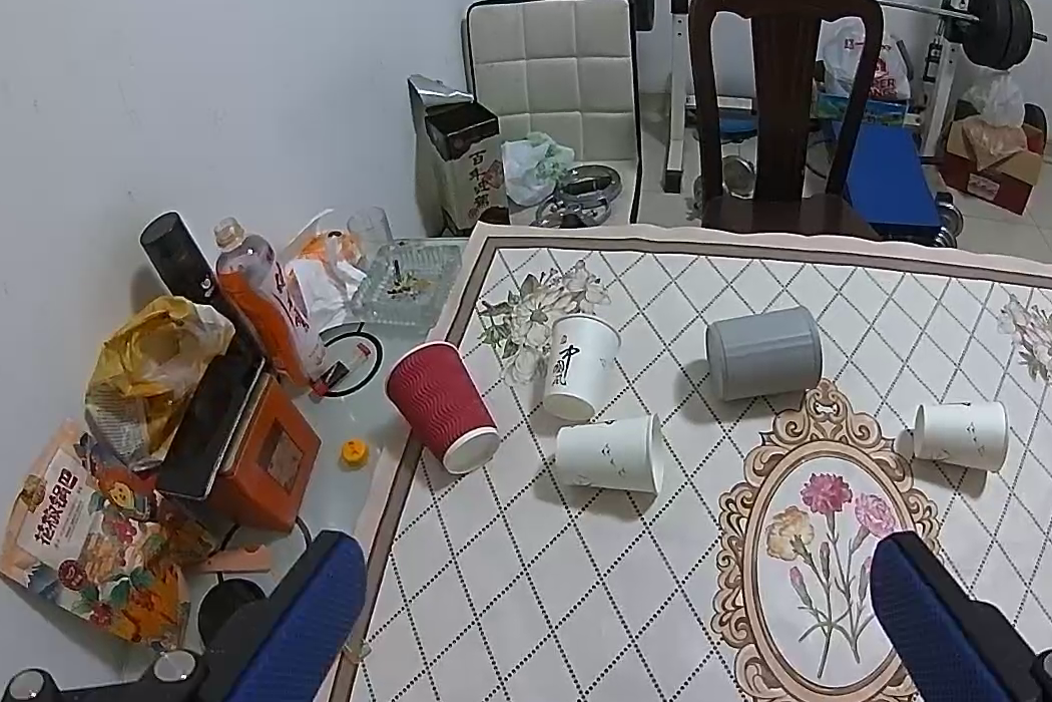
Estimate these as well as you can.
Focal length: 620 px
I want a half-size crop that includes the grey cup at 772,351. Which half do I discard, right or left?
1: left
2: right
1
If the photo were cut vertically halfway between the red cup at 434,392 and the grey cup at 772,351, would the grey cup at 772,351 be on the left or right piece?
1: right
2: left
1
